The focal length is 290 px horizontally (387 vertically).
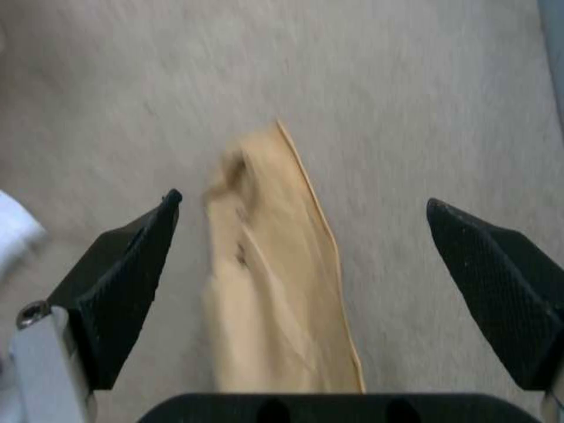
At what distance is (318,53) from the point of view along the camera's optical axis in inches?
12.46

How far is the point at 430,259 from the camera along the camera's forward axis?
0.744ft

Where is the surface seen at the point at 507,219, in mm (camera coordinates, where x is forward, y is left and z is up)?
(273, -216, -7)

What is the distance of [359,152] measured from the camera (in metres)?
0.262

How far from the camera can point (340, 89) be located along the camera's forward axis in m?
0.297

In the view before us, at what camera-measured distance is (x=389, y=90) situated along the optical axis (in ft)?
1.051

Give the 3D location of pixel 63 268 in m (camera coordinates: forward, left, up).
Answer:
(0.174, 0.135, -0.027)

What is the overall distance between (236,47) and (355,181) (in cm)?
16.0

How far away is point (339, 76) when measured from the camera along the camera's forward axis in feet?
1.005

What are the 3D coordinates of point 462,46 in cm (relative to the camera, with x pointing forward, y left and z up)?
(42.2, -26.7, 18.2)

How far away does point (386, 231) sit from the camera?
0.232m

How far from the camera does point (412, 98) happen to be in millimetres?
324

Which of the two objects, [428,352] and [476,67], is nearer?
[428,352]

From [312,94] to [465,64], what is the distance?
264mm

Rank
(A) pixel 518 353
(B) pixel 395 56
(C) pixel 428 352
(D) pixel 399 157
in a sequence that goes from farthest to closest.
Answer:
(B) pixel 395 56, (D) pixel 399 157, (C) pixel 428 352, (A) pixel 518 353

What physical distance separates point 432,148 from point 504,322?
0.240m

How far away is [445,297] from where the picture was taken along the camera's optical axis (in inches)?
8.44

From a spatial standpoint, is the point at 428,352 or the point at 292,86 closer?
the point at 428,352

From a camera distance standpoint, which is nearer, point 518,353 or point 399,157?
point 518,353

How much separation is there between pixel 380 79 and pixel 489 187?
141 millimetres

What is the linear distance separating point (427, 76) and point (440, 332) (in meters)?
0.256

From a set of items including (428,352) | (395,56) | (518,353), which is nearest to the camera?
(518,353)

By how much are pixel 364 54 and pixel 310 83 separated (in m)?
0.095
